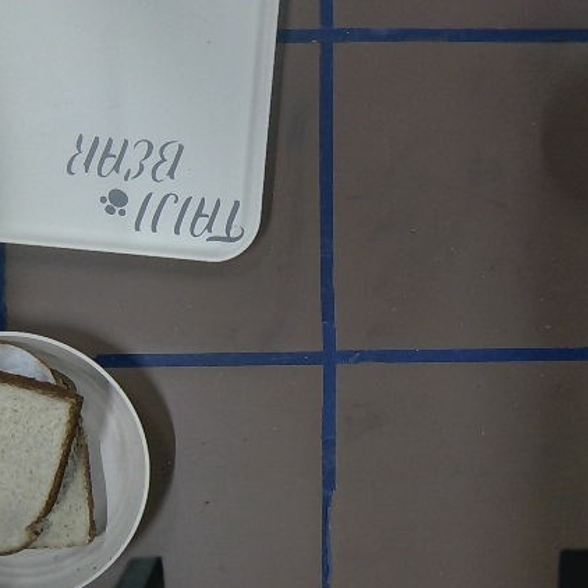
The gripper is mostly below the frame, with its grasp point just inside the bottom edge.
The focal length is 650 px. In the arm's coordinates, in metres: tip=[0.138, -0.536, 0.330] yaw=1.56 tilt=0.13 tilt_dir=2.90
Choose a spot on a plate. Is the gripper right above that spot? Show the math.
Plate: pixel (35, 574)
Going straight down, the gripper lands at: (315, 416)
Error right in the image ≈ -0.211 m
Error up in the image ≈ -0.110 m
Image right, in the arm's axes = (cos(yaw), sin(yaw)) = (cos(1.56), sin(1.56)) = (0.011, 1.000)
Image up, in the arm's axes = (-sin(yaw), cos(yaw)) = (-1.000, 0.011)
Move = error right × image right + error up × image up = -0.211 × (0.011, 1.000) + (-0.110) × (-1.000, 0.011) = (0.108, -0.212) m
New position = tip + move = (0.138, -0.536) + (0.108, -0.212) = (0.246, -0.748) m
Length of the move = √(0.108² + (-0.212)²) = 0.238 m
Lined up (within 0.02 m)? 0.238 ≥ 0.02, so no
